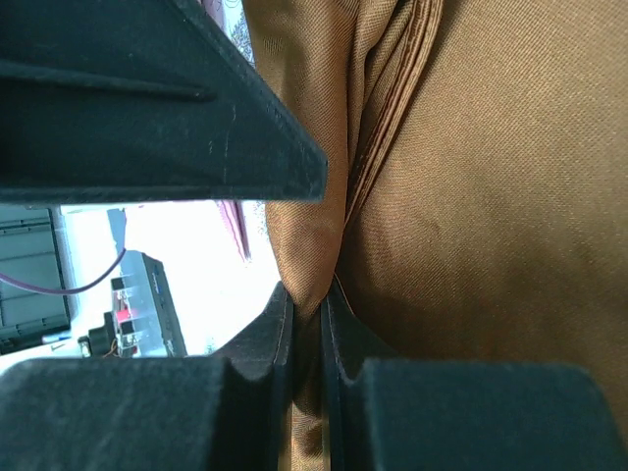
Would the surface at (549,45) be farther from the viewpoint than the surface at (214,294)?
Answer: No.
Estimate the extra distance from the camera to the surface at (368,301) compared with the thin napkin at (471,196). Roughly is fine. Use a full sentence.
Answer: Behind the thin napkin at (471,196), at a greater camera distance, sits the surface at (368,301), by 0.04 m.
I'm wondering how far the surface at (420,104) is from the thin napkin at (471,196). Roughly is fine. Use a full sentence.
Answer: The straight-line distance between the thin napkin at (471,196) and the surface at (420,104) is 0.03 m.
Work out how far the surface at (3,109) is from the camera's viewpoint. Roughly is fine. Use a full sentence.
Answer: Looking through the camera, the surface at (3,109) is about 0.07 m away.
What is the distance between the camera and the surface at (298,125)? Roughly is fine. Use a full sentence.
Answer: Looking through the camera, the surface at (298,125) is about 0.09 m away.
How far away from the viewer does the surface at (420,104) sit? Roughly is fine. Use a full sentence.
Answer: Looking through the camera, the surface at (420,104) is about 0.10 m away.
Please report the distance between the lens and the surface at (293,225). Roughly is fine. Use a full sentence.
Answer: The camera sees the surface at (293,225) at a depth of 0.11 m.
